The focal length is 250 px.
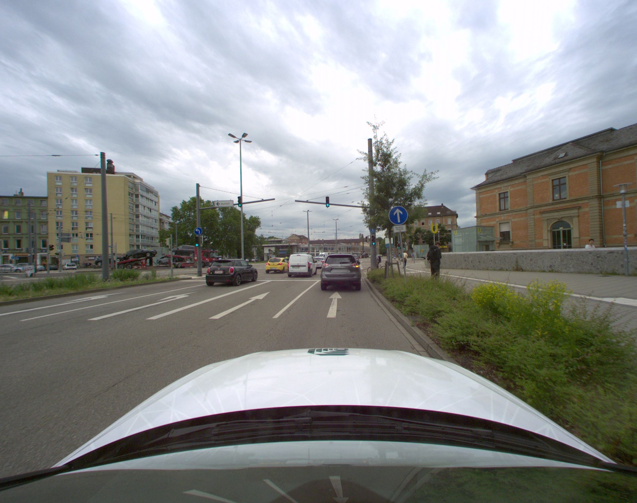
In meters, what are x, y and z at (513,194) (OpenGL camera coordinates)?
(25.57, 7.44, -32.22)

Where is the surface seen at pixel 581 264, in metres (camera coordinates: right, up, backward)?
(13.99, -0.70, -12.92)

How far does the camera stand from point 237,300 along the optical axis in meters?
8.78

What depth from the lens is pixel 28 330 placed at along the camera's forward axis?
5.40 metres

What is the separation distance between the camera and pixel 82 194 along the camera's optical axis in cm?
6207

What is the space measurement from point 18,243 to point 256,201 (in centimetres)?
7606

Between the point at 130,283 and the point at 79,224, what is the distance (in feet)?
225

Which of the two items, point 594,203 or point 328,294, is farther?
point 594,203

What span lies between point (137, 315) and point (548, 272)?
19386 millimetres

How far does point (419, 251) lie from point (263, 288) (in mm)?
73682

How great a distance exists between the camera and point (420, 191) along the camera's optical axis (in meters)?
10.4

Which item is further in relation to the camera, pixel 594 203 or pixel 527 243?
pixel 527 243

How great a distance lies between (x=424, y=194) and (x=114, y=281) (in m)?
15.7

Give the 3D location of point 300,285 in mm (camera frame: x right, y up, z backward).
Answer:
(-961, -1811, -13456)

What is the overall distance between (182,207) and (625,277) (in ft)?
267

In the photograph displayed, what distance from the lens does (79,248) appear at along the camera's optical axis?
61.7 meters

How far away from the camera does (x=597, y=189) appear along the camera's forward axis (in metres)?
24.5

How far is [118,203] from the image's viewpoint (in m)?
63.5

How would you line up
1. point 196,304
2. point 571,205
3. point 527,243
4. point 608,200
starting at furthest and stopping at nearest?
point 527,243, point 571,205, point 608,200, point 196,304

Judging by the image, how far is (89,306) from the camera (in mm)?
7996

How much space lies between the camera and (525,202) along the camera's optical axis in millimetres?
30921

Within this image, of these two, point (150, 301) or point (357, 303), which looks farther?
point (150, 301)

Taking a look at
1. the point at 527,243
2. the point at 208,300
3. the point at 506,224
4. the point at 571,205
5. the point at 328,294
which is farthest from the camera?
the point at 506,224
